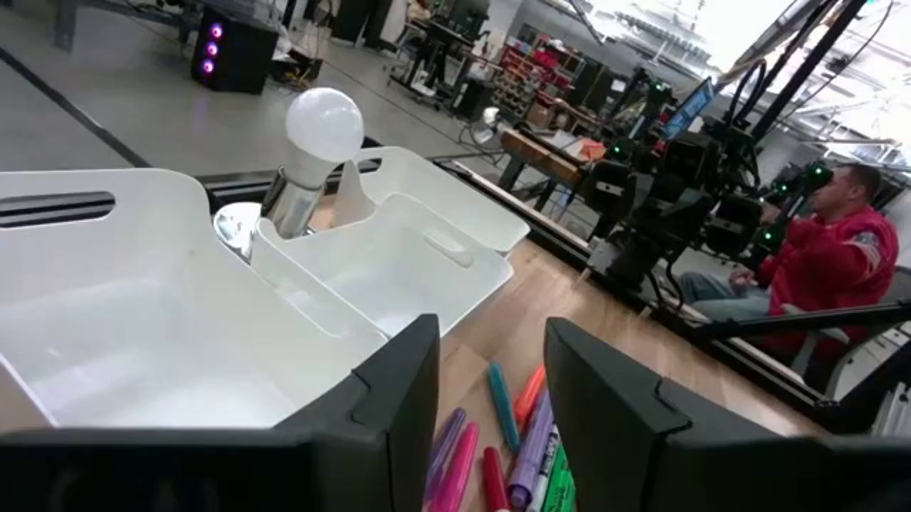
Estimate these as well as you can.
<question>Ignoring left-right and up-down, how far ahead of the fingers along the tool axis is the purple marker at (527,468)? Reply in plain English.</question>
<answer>The gripper's remaining advance to be level with the purple marker at (527,468) is 14.8 centimeters.</answer>
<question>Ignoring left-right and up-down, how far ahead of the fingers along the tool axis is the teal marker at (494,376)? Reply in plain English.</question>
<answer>The gripper's remaining advance to be level with the teal marker at (494,376) is 24.3 centimeters.</answer>
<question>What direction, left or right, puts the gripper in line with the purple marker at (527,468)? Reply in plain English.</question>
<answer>Aligning the TCP with the purple marker at (527,468) requires a shift to the right.</answer>
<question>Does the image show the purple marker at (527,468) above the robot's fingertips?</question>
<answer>No.</answer>
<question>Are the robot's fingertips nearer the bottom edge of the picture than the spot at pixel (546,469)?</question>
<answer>No.</answer>
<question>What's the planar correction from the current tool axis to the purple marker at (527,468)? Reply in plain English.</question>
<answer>Aligning the claw with the purple marker at (527,468) in the gripper frame takes 3.5 centimeters right and 18.4 centimeters down.</answer>
